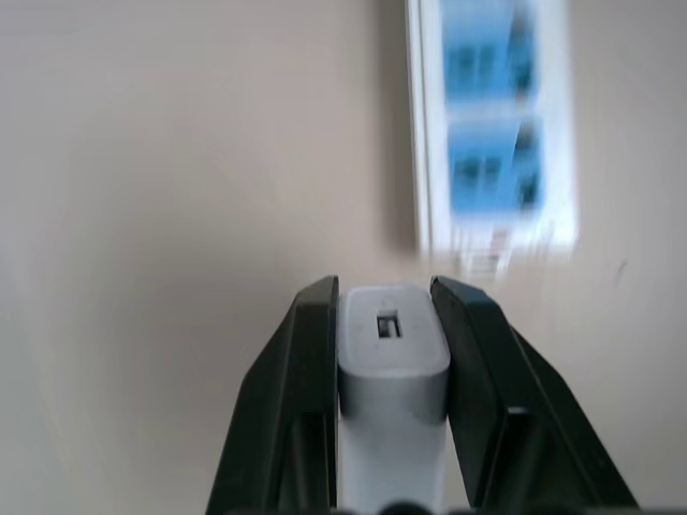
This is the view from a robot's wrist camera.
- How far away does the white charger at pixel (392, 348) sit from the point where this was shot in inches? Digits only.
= 3.3
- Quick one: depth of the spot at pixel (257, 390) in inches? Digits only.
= 2.7
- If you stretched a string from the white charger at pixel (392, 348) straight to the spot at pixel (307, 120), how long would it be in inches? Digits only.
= 5.4
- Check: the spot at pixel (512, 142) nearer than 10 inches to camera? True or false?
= True
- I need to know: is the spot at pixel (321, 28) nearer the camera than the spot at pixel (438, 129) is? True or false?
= False
